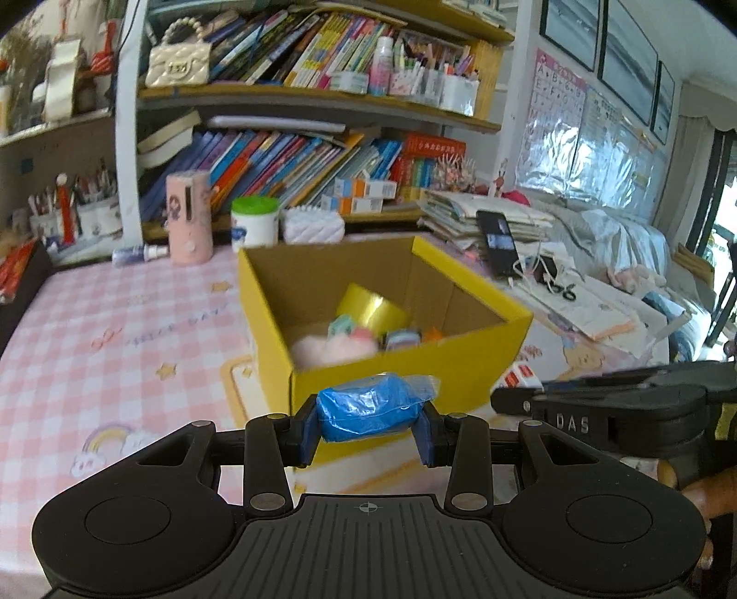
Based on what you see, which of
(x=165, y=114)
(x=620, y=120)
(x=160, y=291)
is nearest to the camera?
(x=160, y=291)

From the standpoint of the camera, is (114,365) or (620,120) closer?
(114,365)

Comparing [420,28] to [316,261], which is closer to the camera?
[316,261]

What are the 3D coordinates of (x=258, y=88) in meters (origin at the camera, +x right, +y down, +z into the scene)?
(-0.220, -0.452, 0.544)

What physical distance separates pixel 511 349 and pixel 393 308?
137mm

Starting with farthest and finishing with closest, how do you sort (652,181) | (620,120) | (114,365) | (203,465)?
(652,181) → (620,120) → (114,365) → (203,465)

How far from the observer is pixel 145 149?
525mm

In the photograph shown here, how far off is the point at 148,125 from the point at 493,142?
3.028ft

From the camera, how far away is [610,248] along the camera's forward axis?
1.570 metres

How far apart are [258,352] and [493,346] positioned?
225mm

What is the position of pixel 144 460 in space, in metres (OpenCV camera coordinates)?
(-0.056, 0.035, 0.067)

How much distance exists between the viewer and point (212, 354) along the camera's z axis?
384 mm

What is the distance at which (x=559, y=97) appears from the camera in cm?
123.0

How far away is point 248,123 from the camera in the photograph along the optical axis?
1.993 feet

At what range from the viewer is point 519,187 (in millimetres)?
1407

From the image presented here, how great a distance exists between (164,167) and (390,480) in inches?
28.56

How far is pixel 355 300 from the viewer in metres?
0.397

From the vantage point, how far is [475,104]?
0.795 m

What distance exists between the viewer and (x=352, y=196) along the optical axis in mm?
790

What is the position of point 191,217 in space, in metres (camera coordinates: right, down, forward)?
(-0.312, -0.176, 0.528)

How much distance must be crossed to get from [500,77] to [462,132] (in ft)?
0.786

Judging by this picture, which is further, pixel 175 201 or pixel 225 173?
pixel 225 173

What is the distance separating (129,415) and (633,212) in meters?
3.321
